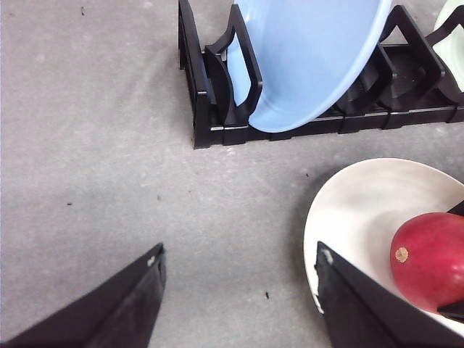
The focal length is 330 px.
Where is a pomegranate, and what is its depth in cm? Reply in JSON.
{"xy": [428, 246], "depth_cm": 23.5}
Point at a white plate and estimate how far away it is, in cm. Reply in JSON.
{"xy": [358, 210], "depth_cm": 31.4}
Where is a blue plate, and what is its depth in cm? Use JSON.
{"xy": [313, 45], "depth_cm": 28.7}
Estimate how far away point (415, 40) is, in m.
0.35
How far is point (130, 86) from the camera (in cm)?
35.2
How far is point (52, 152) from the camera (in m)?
0.30
